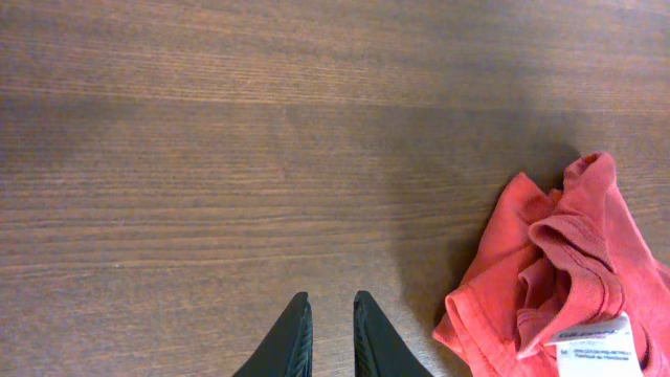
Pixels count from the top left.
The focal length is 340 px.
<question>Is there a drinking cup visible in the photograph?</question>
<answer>No, there is no drinking cup visible in the photograph.</answer>
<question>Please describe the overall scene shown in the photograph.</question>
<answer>The photograph shows a brown wooden surface, most of which is empty. A crumpled piece of pinkish-red fabric with a white printed tag lies at the lower right. Two black gripper fingers extend into view from the bottom edge.</answer>
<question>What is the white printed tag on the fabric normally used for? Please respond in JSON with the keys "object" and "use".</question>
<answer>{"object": "white printed tag", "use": "providing information about the fabric item, such as its material or care instructions"}</answer>
<question>Work out how far the shirt at (544,273) is from the camera's viewpoint. Measure in cm.</question>
<answer>It's 22.4 cm away.</answer>
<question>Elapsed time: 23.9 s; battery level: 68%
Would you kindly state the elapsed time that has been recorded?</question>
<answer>The recorded elapsed time is 23.9 s.</answer>
